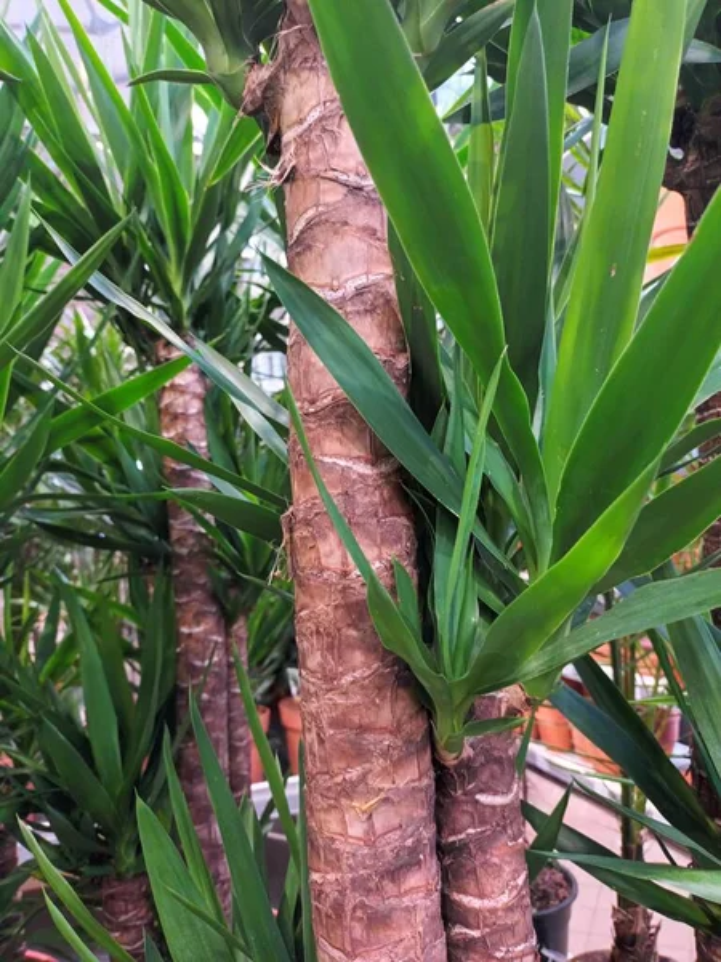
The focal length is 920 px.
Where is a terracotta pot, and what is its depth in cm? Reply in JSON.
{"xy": [253, 749], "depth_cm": 170.3}
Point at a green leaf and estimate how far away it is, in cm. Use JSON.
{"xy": [527, 212], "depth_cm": 61.6}
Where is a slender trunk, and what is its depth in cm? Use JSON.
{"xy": [196, 613], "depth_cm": 113.7}
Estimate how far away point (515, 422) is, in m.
0.62
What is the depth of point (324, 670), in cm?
66.2
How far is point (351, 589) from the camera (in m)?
0.66
